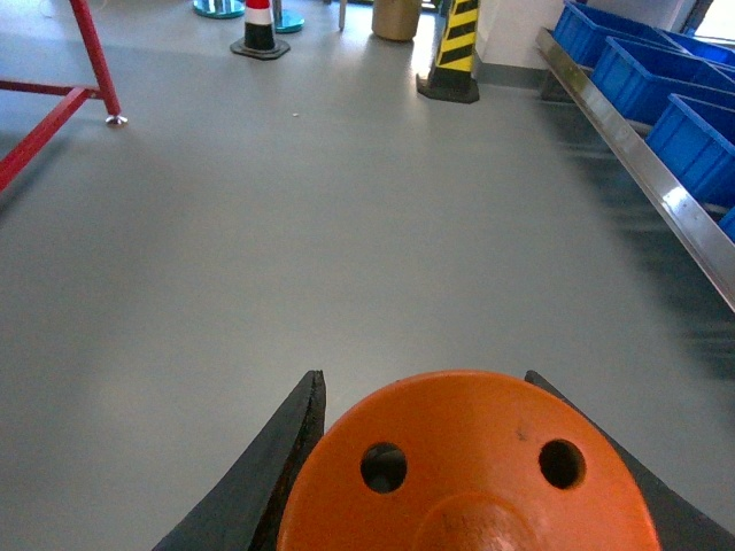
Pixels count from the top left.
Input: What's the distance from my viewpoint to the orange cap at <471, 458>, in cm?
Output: approximately 6.5 cm
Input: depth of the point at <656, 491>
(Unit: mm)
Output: approximately 68 mm
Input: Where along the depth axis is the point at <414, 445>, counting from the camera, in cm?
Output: approximately 6.4 cm
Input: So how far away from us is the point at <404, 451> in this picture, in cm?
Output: approximately 6.4 cm
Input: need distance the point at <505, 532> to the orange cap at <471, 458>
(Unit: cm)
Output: approximately 1.2 cm
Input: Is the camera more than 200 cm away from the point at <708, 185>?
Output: no
